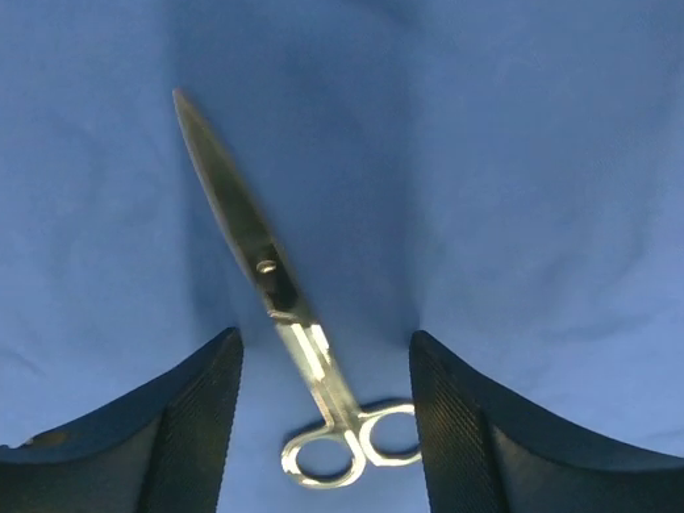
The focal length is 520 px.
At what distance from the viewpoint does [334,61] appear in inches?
4.43

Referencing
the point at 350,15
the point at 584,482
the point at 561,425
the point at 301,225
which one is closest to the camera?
the point at 584,482

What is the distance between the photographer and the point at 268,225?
0.426 feet

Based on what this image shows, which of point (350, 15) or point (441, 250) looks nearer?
point (350, 15)

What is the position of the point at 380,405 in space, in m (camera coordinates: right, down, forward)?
(0.012, 0.047, 0.161)

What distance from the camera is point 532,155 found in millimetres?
125

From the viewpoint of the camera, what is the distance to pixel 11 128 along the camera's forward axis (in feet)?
0.374

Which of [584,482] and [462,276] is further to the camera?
[462,276]

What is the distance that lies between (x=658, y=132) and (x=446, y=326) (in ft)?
0.235

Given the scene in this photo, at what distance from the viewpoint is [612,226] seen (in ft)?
0.444

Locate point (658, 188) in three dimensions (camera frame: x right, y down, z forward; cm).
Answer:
(8.0, -1.7, 13.1)

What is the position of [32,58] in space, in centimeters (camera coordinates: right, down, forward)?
(-6.6, -4.2, 10.8)

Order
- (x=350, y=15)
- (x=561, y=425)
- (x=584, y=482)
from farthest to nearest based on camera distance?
(x=350, y=15) → (x=561, y=425) → (x=584, y=482)

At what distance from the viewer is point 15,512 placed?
0.151 feet

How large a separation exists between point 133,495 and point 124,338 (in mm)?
85

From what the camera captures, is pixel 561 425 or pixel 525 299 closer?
pixel 561 425

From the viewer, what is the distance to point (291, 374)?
0.501 ft

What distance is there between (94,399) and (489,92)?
5.51 inches

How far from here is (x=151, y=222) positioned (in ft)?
0.417

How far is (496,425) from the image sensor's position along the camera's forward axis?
0.081 m

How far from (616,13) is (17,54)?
5.04 inches

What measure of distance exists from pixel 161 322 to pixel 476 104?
0.327ft

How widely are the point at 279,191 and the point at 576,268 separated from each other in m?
0.083
